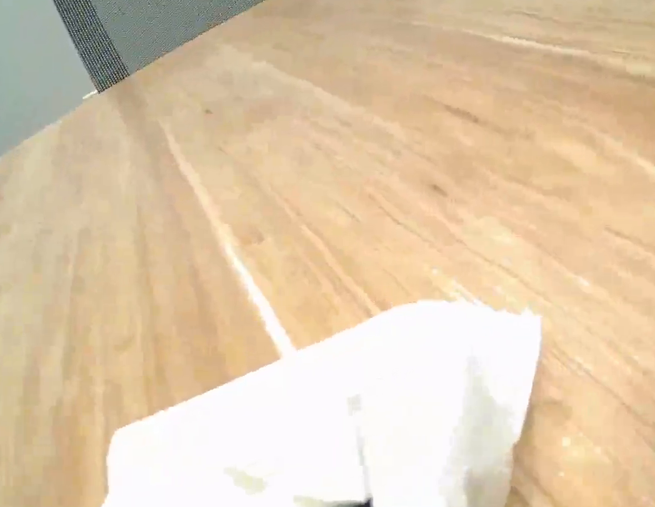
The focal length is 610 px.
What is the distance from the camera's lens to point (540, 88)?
0.24 m

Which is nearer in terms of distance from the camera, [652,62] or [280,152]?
[652,62]

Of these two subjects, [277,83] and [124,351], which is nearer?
[124,351]

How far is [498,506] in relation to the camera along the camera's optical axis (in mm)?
107

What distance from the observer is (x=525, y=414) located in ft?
0.40

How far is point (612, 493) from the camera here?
98mm

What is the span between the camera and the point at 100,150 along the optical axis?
47.1cm

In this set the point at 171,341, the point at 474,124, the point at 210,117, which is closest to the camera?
the point at 171,341

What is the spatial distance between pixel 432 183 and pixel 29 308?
0.20m

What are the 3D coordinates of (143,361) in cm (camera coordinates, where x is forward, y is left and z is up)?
(20.4, 6.2, -3.5)

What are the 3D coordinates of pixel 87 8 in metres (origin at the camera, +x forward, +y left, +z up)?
(0.797, 0.305, 0.314)

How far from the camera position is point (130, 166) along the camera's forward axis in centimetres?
39.8

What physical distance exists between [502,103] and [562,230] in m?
0.10

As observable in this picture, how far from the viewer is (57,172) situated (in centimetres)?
48.2

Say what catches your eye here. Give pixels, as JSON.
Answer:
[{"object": "tissue", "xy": [296, 444]}]

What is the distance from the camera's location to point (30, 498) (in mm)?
171

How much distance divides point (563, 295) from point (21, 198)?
44.0cm

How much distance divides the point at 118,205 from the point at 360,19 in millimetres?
231
